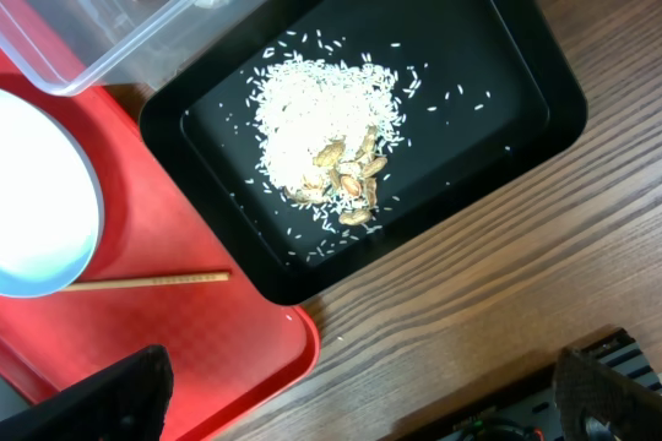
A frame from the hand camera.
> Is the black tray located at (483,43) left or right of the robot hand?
right
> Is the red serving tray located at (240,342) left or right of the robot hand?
left
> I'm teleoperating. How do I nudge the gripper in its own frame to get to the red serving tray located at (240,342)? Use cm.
left 12 cm, then down 19 cm, then forward 22 cm
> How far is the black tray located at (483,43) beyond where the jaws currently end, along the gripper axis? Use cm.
24 cm
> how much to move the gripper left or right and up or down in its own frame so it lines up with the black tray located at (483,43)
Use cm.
right 9 cm, then up 7 cm
